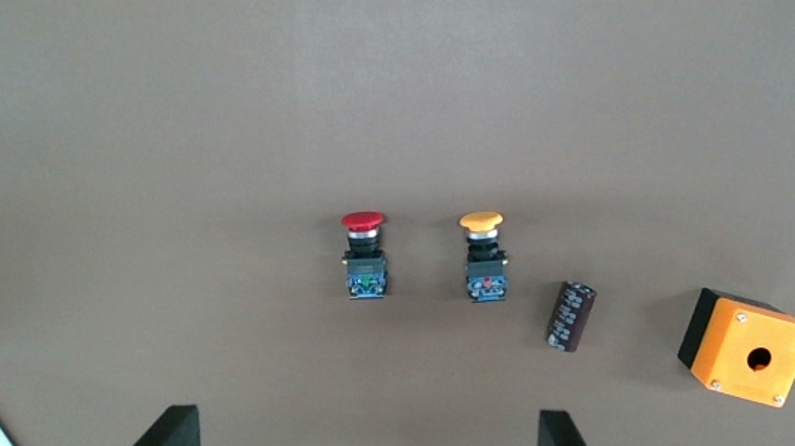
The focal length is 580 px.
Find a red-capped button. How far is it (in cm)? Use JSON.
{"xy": [360, 220], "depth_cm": 53.1}
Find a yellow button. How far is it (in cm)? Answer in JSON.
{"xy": [476, 223], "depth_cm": 52.2}
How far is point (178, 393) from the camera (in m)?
0.594
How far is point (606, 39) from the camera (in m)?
0.514
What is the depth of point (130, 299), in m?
0.577
